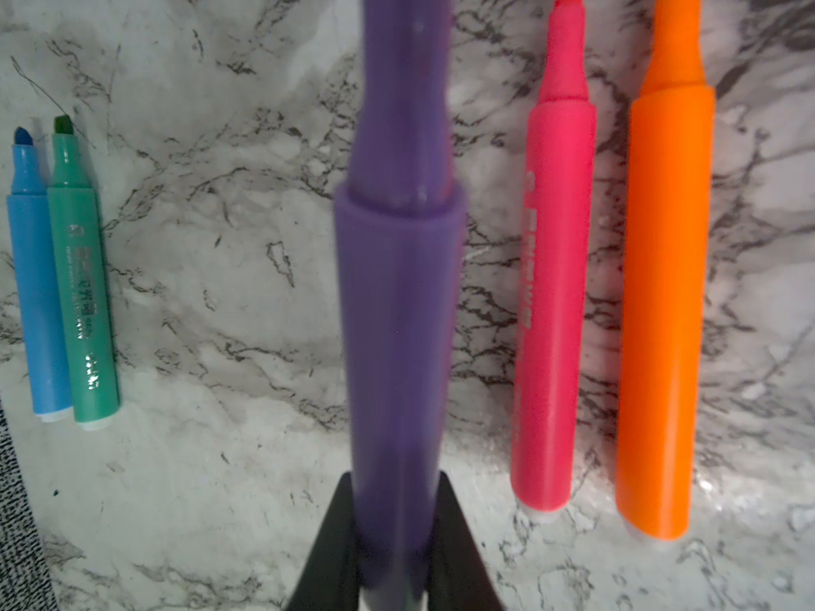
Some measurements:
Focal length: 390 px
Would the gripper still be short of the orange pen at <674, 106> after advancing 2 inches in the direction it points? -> No
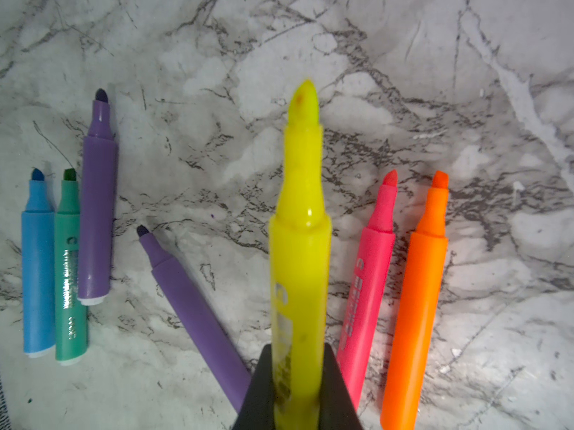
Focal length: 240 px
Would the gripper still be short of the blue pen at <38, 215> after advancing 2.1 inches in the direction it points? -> Yes
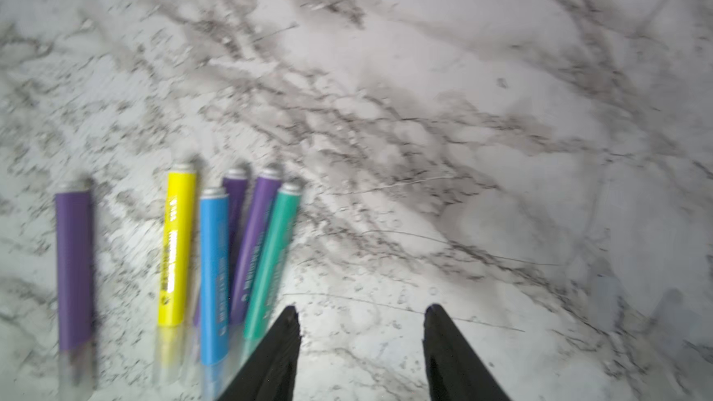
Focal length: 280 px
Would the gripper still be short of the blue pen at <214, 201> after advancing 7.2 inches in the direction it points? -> No
